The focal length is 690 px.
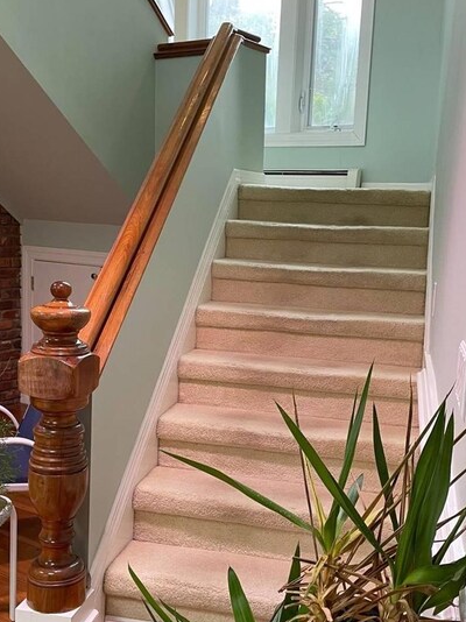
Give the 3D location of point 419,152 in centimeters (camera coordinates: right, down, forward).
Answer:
(122, -103, 456)

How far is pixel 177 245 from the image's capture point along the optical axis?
276cm

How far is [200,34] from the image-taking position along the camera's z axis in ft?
18.0

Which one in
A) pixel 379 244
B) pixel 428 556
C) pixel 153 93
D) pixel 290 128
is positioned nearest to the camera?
pixel 428 556

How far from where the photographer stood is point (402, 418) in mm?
2569

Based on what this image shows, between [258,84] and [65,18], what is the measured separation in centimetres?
108

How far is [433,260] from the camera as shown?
279 centimetres

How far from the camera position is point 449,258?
2057 mm

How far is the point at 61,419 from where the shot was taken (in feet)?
5.97

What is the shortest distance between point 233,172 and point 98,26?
38.7 inches

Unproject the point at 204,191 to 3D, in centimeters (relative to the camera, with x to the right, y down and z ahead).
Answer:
(-13, -53, 312)

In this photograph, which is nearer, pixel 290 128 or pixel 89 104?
pixel 89 104

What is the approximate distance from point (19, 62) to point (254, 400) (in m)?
1.80

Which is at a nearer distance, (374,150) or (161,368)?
(161,368)

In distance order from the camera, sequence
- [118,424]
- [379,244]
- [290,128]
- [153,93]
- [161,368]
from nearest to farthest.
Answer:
[118,424], [161,368], [379,244], [153,93], [290,128]

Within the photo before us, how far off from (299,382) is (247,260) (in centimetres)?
91

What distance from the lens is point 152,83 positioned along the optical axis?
4.02 m

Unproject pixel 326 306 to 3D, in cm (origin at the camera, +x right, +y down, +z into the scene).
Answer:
(42, -2, 309)

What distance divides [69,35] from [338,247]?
5.32 ft

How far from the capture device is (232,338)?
2951 mm

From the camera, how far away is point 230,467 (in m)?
2.47

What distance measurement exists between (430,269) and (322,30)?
2.73 meters
